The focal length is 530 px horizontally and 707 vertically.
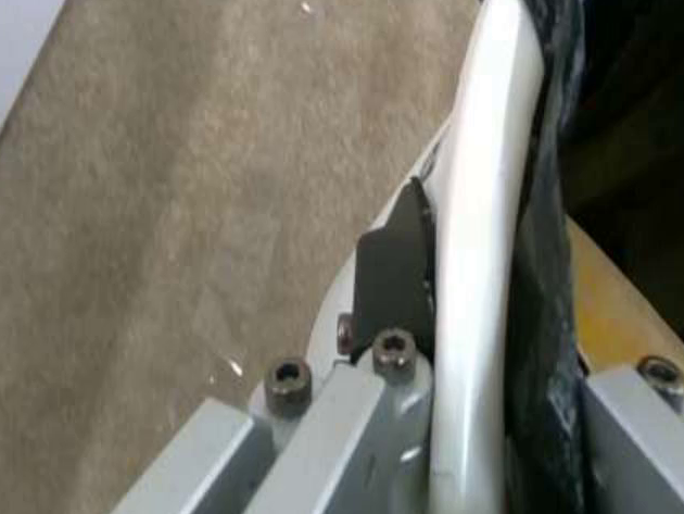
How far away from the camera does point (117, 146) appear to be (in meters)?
0.51

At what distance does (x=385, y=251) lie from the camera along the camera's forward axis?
112 mm

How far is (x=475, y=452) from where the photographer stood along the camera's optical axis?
0.09 metres

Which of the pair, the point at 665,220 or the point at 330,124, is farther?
the point at 330,124

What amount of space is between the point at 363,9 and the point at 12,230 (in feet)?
1.30

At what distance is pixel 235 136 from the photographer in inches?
21.11

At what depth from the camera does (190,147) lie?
523mm

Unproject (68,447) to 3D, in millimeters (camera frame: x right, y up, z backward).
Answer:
(-205, -107, -424)

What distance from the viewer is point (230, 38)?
22.60 inches

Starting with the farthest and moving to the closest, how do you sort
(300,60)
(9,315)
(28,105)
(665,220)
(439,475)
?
(300,60)
(28,105)
(9,315)
(665,220)
(439,475)

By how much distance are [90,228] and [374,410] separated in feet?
1.49

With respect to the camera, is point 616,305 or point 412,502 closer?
point 412,502

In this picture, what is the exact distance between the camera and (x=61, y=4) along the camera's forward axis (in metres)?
0.53

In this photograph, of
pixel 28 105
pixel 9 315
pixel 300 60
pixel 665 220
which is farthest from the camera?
pixel 300 60

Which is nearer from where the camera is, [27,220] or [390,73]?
[27,220]

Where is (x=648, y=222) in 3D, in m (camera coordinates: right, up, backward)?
(0.129, 0.011, -0.212)

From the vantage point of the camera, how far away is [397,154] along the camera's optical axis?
570 mm

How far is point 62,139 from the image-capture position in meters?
0.50

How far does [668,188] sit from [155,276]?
1.321ft

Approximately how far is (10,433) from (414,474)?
42.1cm

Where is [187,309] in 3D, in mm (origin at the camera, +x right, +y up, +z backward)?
(-132, -33, -474)

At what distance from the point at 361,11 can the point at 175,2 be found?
0.21m

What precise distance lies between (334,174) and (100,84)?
23.4 cm
